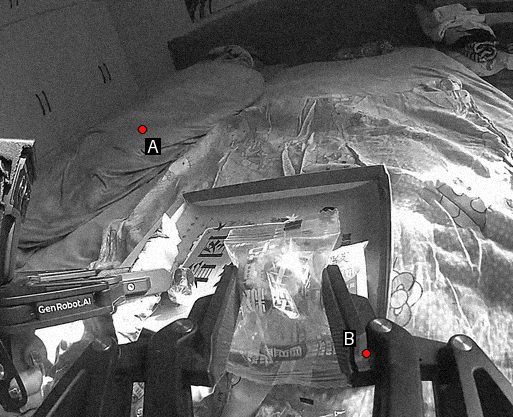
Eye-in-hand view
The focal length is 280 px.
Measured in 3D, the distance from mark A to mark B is 0.833 m.
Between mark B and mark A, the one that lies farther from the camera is mark A.
